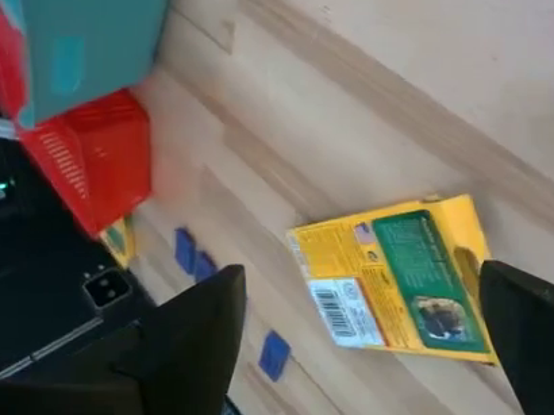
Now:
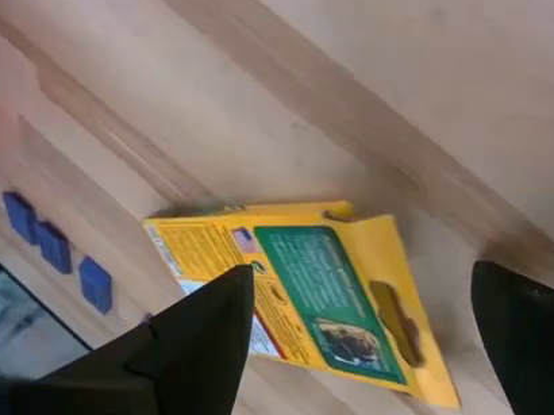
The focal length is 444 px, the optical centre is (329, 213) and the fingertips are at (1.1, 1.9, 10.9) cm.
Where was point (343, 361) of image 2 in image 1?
[436, 338]
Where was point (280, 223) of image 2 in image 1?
[390, 213]
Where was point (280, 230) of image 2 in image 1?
[390, 219]
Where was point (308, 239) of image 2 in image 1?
[410, 224]
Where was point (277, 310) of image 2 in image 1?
[385, 295]
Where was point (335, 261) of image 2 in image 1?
[430, 239]
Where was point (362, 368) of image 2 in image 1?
[452, 342]
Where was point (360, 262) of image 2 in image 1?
[446, 235]
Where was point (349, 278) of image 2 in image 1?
[440, 253]
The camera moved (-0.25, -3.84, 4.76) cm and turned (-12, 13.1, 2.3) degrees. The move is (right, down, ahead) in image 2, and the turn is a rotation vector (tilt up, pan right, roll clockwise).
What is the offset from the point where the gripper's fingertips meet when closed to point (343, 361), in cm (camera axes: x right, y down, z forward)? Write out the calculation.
In image 1: (436, 338)
Lens distortion: small
Corrected for the turn = (436, 338) rotated by (12, -13.1, -2.3) degrees = (333, 237)
Disparity in y = 237 - 361 = -124 px
Pixels from centre = 237 - 213 = 24 px
Depth = (focal length × move down - pixels from centre × move ahead) / disparity = (444 × (-3.84) - 24 × 4.76) / (-124) = (-1704.96 - 114.24) / (-124) = -1819.2 / (-124) = 14.7 cm
Right of the camera = (x - centre x) × depth / focal length = (343 - 329) × 14.7 / 444 = 0.5 cm
Down from the camera = (y - centre y) × depth / focal length = (361 - 213) × 14.7 / 444 = 4.9 cm
From the fingertips = (right, down, depth) - fingertips = (0.5, 4.9, 14.7) - (1.1, 1.9, 10.9) = (-0.6, 3.0, 3.8) cm
Would the fingertips close on that exact spot? no
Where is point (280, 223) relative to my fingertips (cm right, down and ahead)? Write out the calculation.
In image 1: (390, 213)
Lens distortion: small
Corrected for the turn = (390, 213) rotated by (12, -13.1, -2.3) degrees = (286, 118)
Disparity in y = 118 - 223 = -105 px
Pixels from centre = 118 - 213 = -95 px
Depth = (focal length × move down - pixels from centre × move ahead) / disparity = (444 × (-3.84) - (-95) × 4.76) / (-105) = (-1704.96 - (-452.2)) / (-105) = -1252.76 / (-105) = 11.9 cm
Right of the camera = (x - centre x) × depth / focal length = (280 - 329) × 11.9 / 444 = -1.3 cm
Down from the camera = (y - centre y) × depth / focal length = (223 - 213) × 11.9 / 444 = 0.3 cm
From the fingertips = (right, down, depth) - fingertips = (-1.3, 0.3, 11.9) - (1.1, 1.9, 10.9) = (-2.4, -1.6, 1.0) cm
Would the fingertips close on that exact spot? maybe
